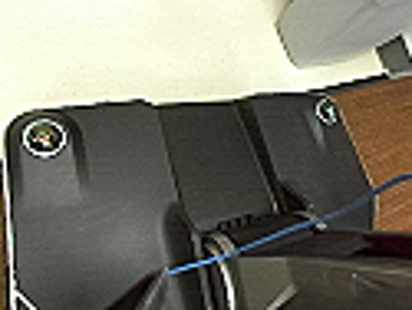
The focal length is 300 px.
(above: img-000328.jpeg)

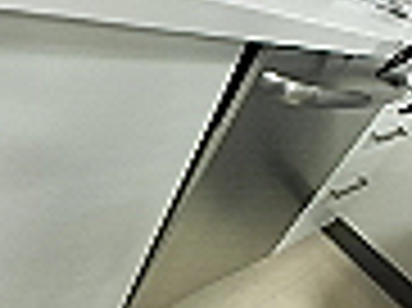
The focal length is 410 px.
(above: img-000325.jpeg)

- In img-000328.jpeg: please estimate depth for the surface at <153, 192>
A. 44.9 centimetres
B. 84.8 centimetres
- A.
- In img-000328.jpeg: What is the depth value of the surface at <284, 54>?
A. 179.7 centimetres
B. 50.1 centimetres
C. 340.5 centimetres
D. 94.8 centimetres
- D.
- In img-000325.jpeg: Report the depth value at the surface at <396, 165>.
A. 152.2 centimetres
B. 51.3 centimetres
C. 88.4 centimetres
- A.
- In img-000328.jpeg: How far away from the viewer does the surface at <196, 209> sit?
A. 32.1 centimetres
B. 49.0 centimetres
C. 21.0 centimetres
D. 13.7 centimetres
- B.
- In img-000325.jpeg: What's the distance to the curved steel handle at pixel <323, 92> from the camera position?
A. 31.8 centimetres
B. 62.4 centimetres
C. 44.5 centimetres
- B.
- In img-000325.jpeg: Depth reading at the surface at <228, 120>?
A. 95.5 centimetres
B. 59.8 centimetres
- B.
